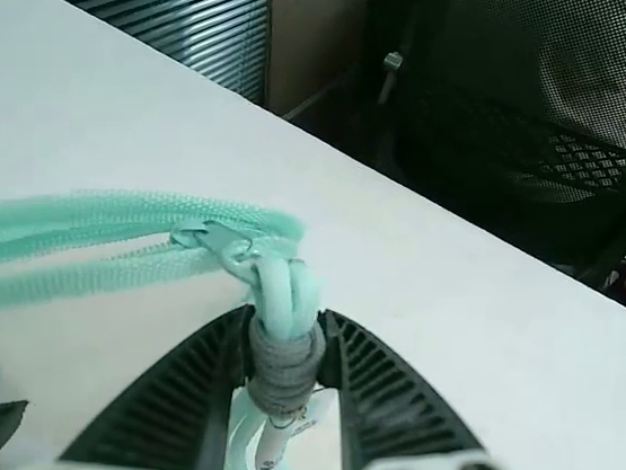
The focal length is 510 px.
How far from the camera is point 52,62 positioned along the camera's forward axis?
0.524 m

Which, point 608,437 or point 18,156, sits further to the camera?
point 18,156

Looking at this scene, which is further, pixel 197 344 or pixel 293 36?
pixel 293 36

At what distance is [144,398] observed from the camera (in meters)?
0.095

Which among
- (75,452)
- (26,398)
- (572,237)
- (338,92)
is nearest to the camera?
(75,452)

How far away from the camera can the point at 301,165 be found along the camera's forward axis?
1.602 ft

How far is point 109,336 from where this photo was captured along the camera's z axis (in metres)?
0.333

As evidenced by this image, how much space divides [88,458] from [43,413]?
0.834ft

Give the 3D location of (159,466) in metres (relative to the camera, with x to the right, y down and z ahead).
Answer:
(-0.024, 0.036, 0.079)

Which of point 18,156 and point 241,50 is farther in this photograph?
point 241,50

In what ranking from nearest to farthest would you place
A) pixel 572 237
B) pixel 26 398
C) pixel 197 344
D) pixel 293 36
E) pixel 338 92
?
pixel 197 344 → pixel 26 398 → pixel 572 237 → pixel 293 36 → pixel 338 92

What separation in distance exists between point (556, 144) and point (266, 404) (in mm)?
645

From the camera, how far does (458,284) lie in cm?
42.2

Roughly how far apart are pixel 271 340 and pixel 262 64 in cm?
91.1

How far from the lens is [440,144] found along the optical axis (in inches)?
28.43

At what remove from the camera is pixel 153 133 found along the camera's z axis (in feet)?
1.567

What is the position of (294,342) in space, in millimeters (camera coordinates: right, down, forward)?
(-4, 26, 123)

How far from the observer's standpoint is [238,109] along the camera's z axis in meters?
0.527

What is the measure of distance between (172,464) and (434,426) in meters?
0.045

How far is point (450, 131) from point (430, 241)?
307 mm

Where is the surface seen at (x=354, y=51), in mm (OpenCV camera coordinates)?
(88, -389, 1089)

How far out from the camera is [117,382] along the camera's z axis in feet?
1.029

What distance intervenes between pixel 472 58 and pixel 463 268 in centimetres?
33.0
